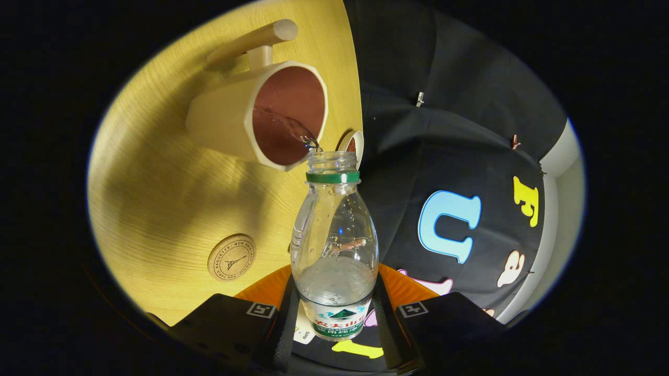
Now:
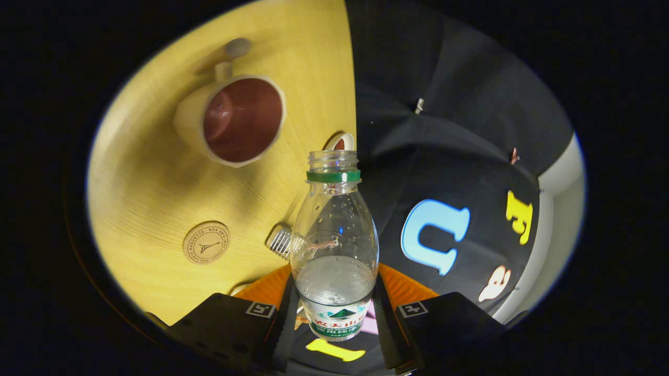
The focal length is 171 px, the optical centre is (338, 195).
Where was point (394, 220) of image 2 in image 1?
[409, 213]
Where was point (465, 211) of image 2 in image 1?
[476, 199]
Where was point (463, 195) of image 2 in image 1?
[471, 184]
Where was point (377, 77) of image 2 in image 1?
[375, 73]
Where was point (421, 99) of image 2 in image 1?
[421, 92]
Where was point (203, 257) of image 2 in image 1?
[229, 273]
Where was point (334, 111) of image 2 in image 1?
[343, 109]
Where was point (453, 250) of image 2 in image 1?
[469, 239]
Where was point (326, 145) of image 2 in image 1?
[339, 144]
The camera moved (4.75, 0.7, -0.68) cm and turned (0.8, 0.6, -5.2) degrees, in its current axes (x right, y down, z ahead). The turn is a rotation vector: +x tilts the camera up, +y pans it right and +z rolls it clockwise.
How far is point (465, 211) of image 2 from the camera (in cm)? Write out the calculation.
Match in image 1: (476, 199)
Lens distortion: too large to triangulate
Depth ≈ 59.1 cm
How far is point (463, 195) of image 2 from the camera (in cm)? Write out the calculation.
Match in image 1: (471, 184)
Lens distortion: too large to triangulate
Depth ≈ 62.2 cm
